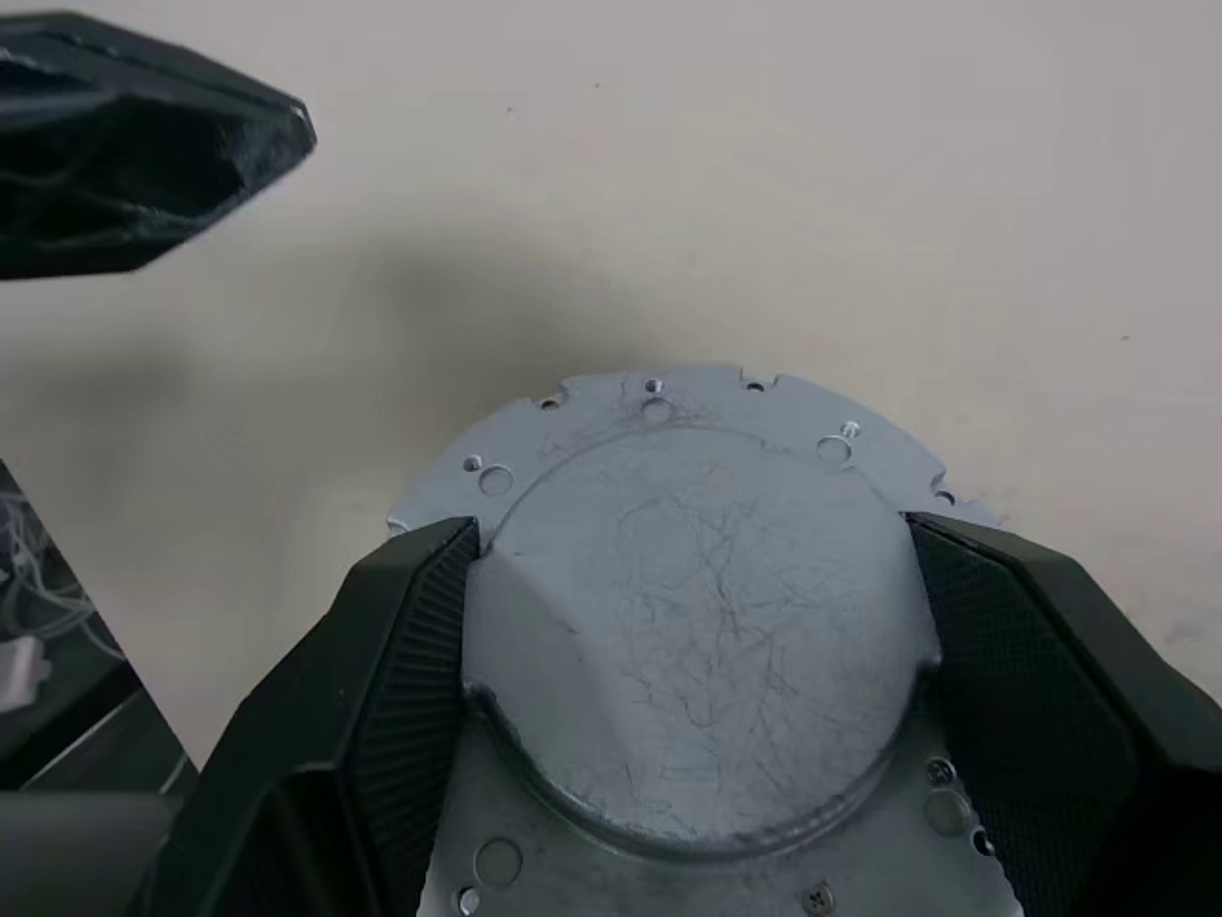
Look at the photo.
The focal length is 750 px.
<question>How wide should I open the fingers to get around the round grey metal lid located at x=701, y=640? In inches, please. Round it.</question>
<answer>3 in.</answer>
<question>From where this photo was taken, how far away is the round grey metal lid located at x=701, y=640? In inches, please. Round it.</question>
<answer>3 in.</answer>
